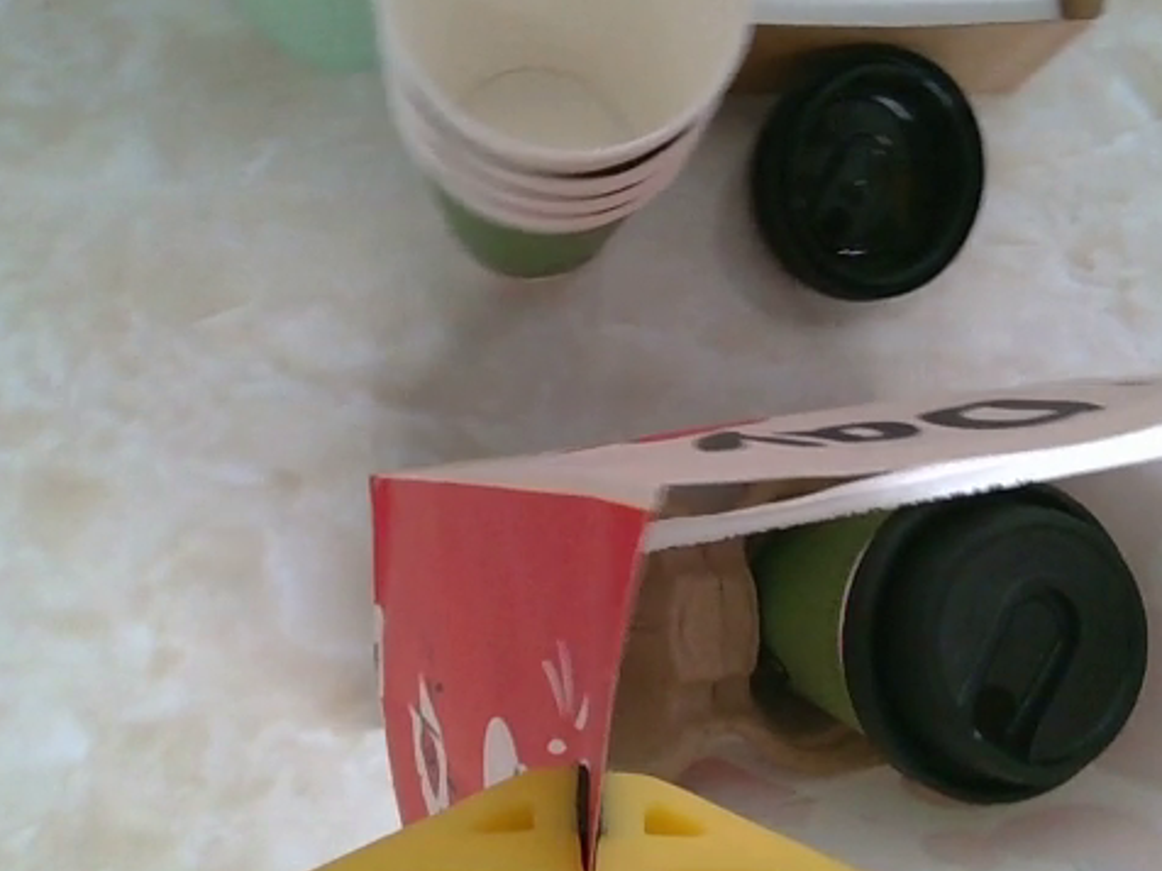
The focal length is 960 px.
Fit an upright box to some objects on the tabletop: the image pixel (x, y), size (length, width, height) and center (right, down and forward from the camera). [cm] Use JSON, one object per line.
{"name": "black plastic lid", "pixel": [867, 176], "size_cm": [8.9, 8.5, 4.7], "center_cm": [10.8, -9.5, 37.1]}

